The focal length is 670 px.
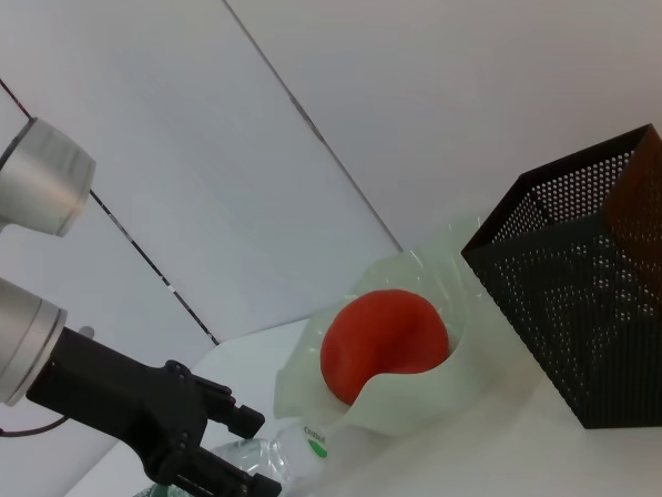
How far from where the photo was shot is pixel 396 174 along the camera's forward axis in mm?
583

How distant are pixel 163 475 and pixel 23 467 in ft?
1.660

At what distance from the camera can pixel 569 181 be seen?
1.091ft

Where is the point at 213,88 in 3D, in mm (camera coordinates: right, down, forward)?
(-114, -156, 656)

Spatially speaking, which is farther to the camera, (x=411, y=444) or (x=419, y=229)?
(x=419, y=229)

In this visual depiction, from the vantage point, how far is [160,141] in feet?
2.472

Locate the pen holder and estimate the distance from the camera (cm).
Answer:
(582,297), 28.0 cm

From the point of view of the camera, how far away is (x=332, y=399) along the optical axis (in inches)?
18.24

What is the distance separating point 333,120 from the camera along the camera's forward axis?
1.934 feet

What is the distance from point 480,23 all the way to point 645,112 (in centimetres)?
12.2

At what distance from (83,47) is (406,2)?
411 mm

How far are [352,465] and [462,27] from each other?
0.305 metres

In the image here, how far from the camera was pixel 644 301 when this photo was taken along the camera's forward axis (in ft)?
0.867

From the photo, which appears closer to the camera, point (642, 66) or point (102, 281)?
point (642, 66)

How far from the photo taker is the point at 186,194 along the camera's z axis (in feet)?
2.570

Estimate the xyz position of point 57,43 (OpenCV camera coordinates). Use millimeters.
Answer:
(-305, -228, 756)

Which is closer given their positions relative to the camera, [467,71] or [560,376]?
[560,376]

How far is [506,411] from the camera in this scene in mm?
382
